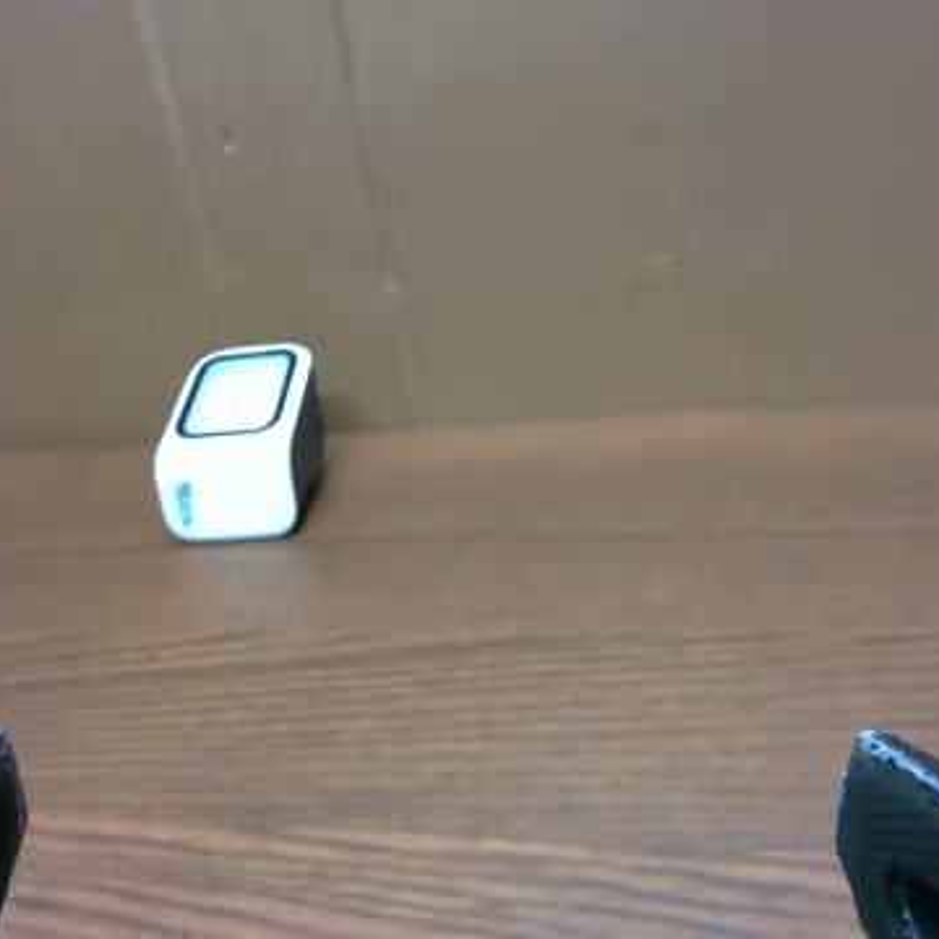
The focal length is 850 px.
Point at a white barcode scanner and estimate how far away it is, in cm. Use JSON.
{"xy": [238, 455], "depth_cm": 51.7}
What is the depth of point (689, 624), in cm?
39.9
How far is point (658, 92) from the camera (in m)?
0.527
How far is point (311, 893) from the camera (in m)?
0.298
